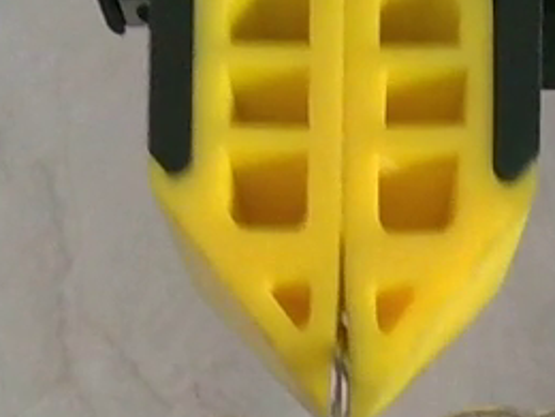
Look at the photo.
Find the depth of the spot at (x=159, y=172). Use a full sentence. Measured from the camera, the spot at (x=159, y=172) is 10.8 cm away.
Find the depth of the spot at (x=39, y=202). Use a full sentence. Measured from the camera, the spot at (x=39, y=202) is 52.8 cm away.
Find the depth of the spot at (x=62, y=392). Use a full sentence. Measured from the camera, the spot at (x=62, y=392) is 45.6 cm away.
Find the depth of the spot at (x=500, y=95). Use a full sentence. Measured from the camera, the spot at (x=500, y=95) is 10.5 cm away.
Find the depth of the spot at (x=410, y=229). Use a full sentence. Measured from the camera, the spot at (x=410, y=229) is 11.5 cm away.
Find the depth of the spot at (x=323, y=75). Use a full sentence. Measured from the camera, the spot at (x=323, y=75) is 10.7 cm away.
